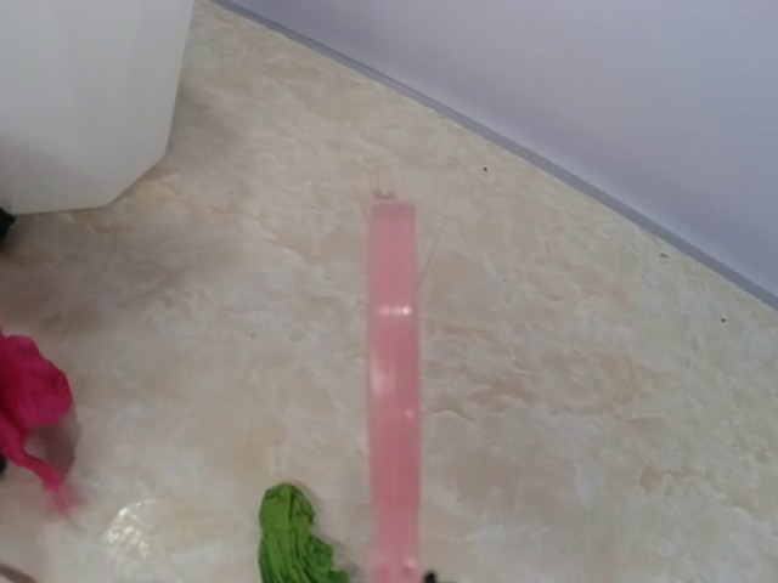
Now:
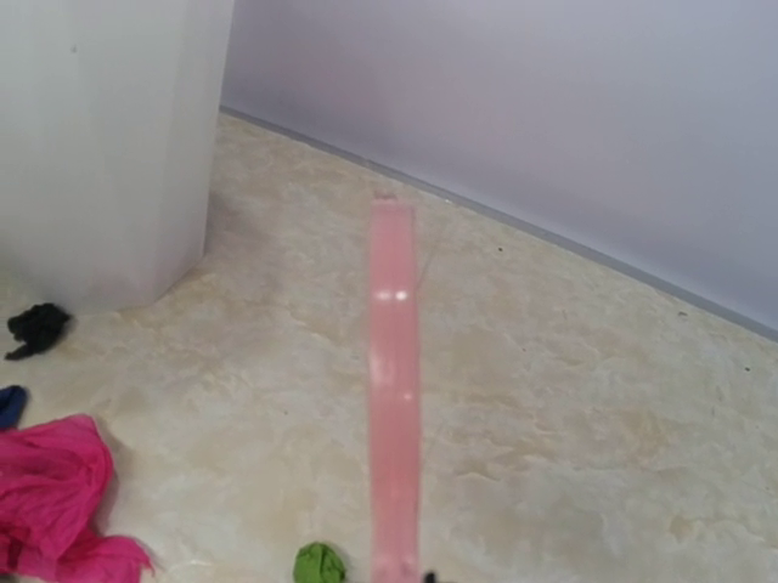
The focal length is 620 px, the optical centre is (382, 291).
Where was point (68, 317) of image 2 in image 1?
[14, 219]
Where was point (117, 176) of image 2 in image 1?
[76, 64]
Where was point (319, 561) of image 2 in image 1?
[287, 505]
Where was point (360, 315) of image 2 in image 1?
[335, 230]
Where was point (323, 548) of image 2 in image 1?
[292, 490]
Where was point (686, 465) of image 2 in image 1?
[658, 416]
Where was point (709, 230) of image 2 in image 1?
[701, 172]
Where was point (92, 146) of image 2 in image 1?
[50, 28]
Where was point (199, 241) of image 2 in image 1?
[164, 138]
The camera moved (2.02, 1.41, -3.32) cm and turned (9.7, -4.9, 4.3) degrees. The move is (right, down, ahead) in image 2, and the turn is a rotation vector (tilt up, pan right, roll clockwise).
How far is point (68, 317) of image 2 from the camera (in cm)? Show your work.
Same point in image 1: (14, 219)
Lens distortion: too large to triangulate
Depth ≈ 39.7 cm
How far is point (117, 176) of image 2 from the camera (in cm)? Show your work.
Same point in image 1: (76, 64)
Lens distortion: too large to triangulate
Depth ≈ 33.6 cm
